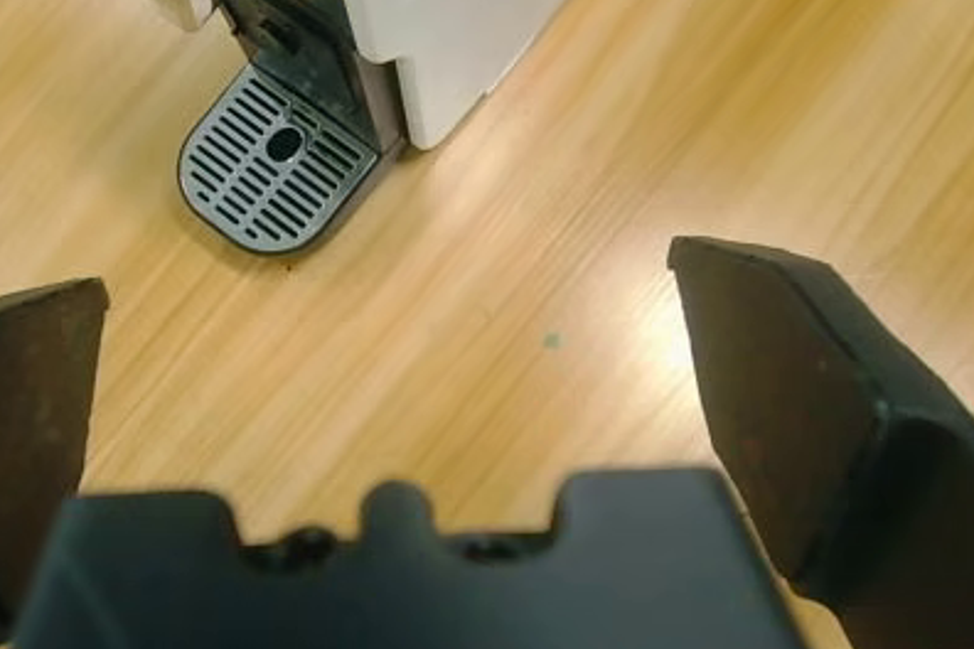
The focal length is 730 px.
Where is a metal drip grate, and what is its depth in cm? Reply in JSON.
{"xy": [269, 170], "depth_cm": 35.0}
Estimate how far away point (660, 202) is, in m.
0.352
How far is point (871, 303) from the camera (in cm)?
33.3
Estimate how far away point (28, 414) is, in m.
0.097
